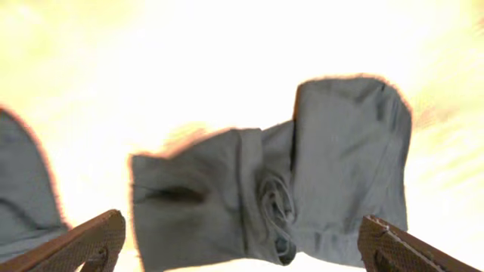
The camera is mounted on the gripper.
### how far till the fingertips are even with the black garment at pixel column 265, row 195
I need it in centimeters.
15

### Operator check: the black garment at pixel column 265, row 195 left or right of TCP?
right

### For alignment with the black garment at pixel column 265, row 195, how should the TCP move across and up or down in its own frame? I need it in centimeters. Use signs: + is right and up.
3, -11

